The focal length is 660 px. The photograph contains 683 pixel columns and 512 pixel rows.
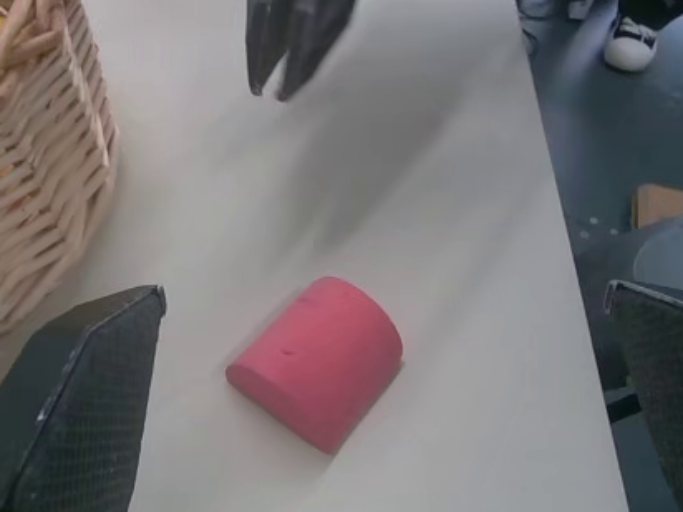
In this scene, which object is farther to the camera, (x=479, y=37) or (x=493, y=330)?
(x=479, y=37)

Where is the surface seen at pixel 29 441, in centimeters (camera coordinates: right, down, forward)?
(-2.9, 1.7, 5.9)

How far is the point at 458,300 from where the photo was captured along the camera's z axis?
0.924ft

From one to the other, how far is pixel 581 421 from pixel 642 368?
0.567 feet

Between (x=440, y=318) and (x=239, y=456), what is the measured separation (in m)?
0.10

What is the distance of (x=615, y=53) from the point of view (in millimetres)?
1265

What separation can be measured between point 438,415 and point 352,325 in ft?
0.16

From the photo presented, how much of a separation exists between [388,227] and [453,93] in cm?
10.5

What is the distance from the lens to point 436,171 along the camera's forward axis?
325mm

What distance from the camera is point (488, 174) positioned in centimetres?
32.7

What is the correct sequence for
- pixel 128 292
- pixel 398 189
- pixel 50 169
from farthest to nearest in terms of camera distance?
1. pixel 398 189
2. pixel 50 169
3. pixel 128 292

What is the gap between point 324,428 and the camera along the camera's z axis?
226mm

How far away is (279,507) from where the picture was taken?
0.23 metres

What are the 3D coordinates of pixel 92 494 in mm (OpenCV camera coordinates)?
(-27, 26, 70)

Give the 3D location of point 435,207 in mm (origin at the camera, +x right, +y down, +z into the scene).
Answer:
(44, -23, 311)

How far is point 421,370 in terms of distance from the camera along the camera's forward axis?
0.26 metres

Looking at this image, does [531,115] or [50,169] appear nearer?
[50,169]

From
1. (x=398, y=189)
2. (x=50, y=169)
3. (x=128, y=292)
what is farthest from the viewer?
(x=398, y=189)

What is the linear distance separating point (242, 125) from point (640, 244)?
0.28m

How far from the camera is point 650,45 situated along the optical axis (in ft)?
4.15

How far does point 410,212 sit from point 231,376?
0.381 ft

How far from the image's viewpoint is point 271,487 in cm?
22.9

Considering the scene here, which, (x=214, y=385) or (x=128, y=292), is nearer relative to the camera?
(x=128, y=292)
